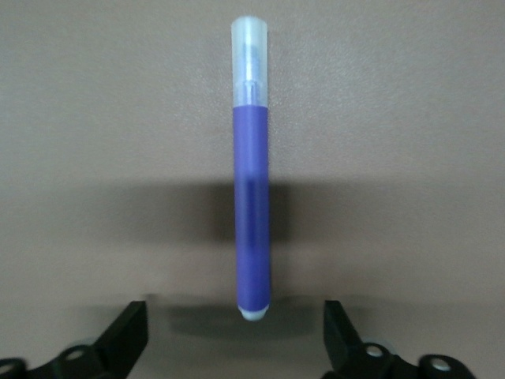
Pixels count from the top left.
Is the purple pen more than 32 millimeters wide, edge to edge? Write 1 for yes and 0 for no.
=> 0
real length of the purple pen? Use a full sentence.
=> Judging from the image, the purple pen is about 127 millimeters long.
